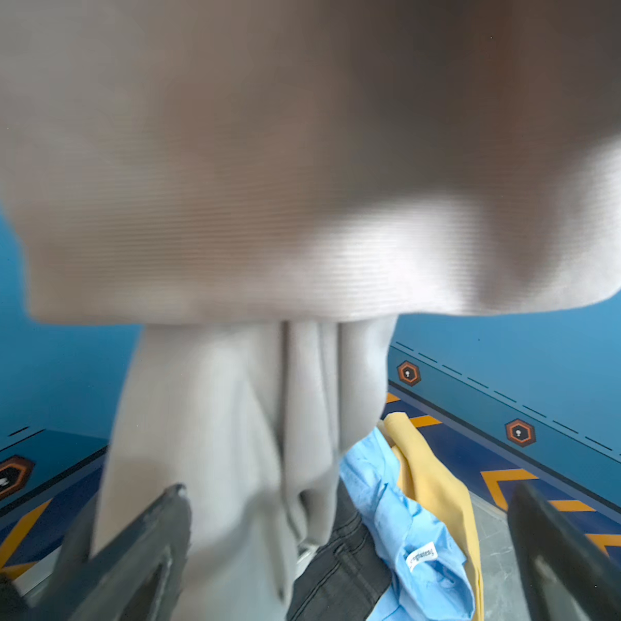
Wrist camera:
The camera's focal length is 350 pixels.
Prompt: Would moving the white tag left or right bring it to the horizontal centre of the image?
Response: Left

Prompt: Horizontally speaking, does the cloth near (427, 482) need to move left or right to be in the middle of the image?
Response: Left

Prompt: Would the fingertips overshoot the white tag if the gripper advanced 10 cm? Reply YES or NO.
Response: NO

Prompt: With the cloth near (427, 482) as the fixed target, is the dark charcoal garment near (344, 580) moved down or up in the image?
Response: Up

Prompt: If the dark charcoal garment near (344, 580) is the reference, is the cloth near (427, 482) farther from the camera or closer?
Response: Farther

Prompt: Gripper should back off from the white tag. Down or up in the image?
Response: Up

